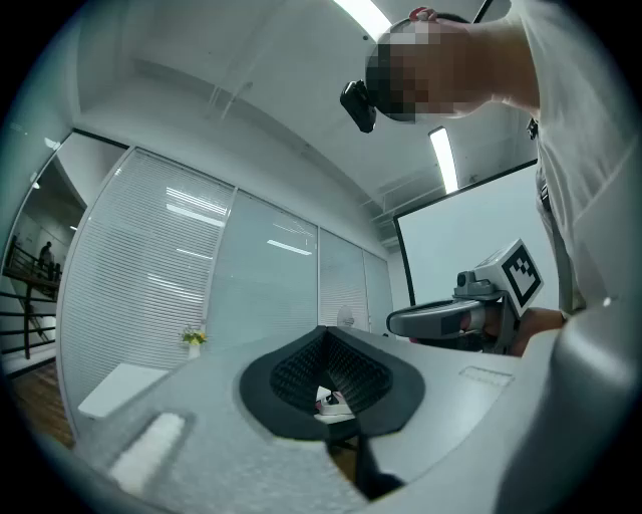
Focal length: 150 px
Prompt: Depth of pixel column 295, row 324 from the viewer (centimetres)?
Response: 137

Prompt: How far back from the lens is pixel column 383, row 317 (centimetres)?
Response: 260

Prompt: In this picture, how far from the camera is pixel column 379, row 321 (centimetres)?
Response: 246

Prompt: Let me know the depth of pixel column 437, row 270. Use centimetres.
Response: 51

Prompt: Which has the larger distance to the camera, pixel column 324, row 285 or pixel column 392, row 242?
Response: pixel column 392, row 242

Prompt: What's the camera depth reading for pixel column 343, row 138 (centimetres)?
Response: 179

Prompt: What distance separates pixel column 437, row 270 from pixel column 392, row 242 (centimetres)?
Response: 307

